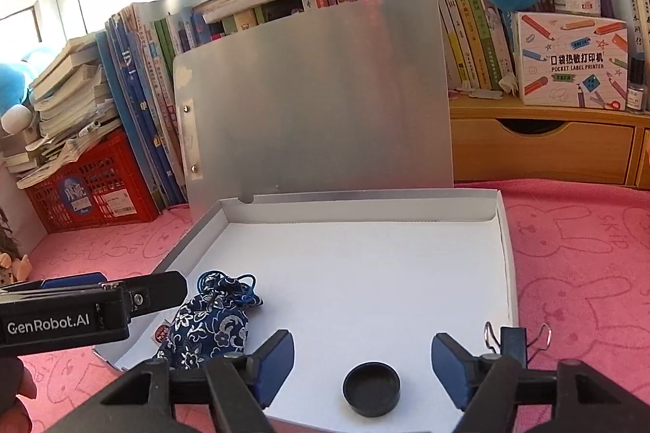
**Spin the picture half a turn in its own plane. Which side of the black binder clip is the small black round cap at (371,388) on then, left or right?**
right

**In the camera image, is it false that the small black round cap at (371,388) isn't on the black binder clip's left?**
yes

